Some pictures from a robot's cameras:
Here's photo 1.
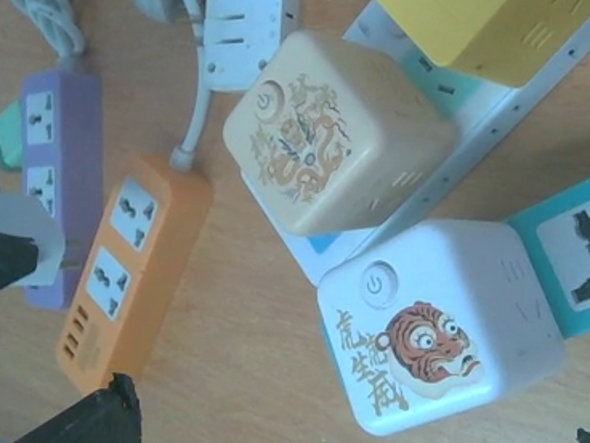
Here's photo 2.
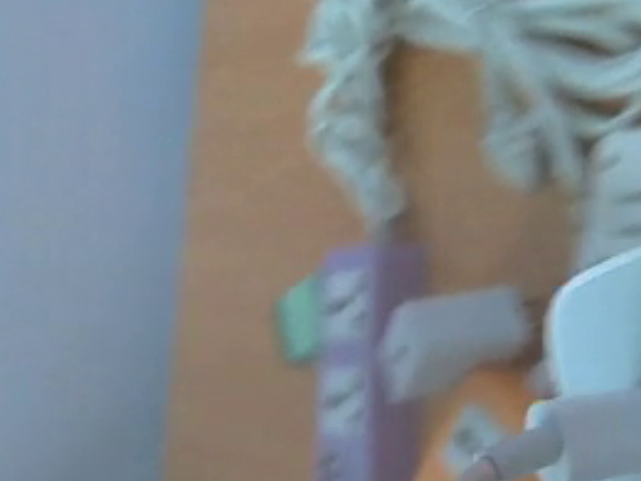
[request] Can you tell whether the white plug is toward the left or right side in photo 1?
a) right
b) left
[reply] a
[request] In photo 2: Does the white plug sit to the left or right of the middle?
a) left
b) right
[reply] b
